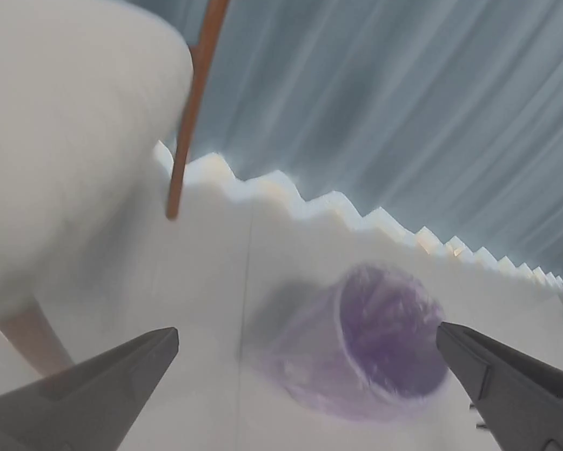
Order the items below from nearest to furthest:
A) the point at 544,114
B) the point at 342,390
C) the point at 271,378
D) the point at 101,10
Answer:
the point at 101,10 → the point at 342,390 → the point at 271,378 → the point at 544,114

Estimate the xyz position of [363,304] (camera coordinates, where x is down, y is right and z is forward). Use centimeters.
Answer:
(14.1, 14.1, 47.5)

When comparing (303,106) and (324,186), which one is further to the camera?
(324,186)

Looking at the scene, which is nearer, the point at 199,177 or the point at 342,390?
the point at 342,390

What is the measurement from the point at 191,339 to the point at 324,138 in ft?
1.85

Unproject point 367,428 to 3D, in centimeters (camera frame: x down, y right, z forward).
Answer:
(42.0, 16.6, 49.6)

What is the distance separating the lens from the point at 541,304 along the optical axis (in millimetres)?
1146

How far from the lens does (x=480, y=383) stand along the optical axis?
65 millimetres

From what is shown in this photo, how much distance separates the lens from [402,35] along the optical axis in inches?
18.94

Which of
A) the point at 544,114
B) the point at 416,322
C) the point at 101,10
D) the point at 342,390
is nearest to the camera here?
the point at 101,10

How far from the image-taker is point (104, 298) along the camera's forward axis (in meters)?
0.46

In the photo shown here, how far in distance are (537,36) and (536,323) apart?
1.25m

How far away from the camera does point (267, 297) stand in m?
0.61

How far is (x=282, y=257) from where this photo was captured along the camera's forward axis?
0.70m

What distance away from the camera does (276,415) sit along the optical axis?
1.519 feet

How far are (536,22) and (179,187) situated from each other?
35.79 inches

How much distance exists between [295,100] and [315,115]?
0.12 meters

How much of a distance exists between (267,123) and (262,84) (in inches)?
3.63

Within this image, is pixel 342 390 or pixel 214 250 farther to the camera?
pixel 214 250

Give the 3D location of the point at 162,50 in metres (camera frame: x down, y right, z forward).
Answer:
(-0.145, -0.104, 0.201)

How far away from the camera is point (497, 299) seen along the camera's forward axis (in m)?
0.98

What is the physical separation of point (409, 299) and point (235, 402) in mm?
351

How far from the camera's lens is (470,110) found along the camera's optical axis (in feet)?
2.18
